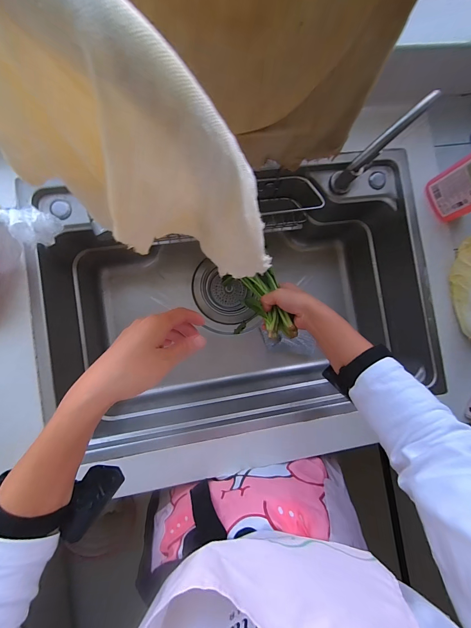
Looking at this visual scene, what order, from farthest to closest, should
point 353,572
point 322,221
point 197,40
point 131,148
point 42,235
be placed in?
point 322,221 → point 42,235 → point 197,40 → point 353,572 → point 131,148

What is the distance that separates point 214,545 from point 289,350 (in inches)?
18.62

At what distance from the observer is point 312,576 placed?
0.20 meters

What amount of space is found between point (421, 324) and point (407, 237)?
0.17 metres

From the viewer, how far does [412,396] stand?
0.31m

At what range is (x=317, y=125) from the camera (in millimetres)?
399

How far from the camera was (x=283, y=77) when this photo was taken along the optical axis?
0.33 meters

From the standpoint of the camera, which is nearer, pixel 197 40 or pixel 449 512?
pixel 449 512

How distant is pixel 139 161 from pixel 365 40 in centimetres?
34.3

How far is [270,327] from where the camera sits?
467mm

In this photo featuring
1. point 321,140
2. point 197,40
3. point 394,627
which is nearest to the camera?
point 394,627

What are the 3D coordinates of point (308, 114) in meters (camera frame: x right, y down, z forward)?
(0.100, -0.271, 0.379)

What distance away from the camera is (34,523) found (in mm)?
228

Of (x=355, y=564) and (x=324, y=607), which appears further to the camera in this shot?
(x=355, y=564)

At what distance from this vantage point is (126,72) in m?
0.11

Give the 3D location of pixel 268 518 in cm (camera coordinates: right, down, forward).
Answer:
(4.1, 25.3, 34.5)

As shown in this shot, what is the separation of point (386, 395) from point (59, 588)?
1.46 metres

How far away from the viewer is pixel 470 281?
0.48 m

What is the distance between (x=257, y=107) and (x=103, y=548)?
140.8 cm

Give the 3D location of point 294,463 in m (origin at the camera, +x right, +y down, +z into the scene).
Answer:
(0.098, 0.248, 0.463)

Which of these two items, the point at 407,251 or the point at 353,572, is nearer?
the point at 353,572

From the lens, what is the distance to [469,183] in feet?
1.46

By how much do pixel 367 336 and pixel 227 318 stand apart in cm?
34.0
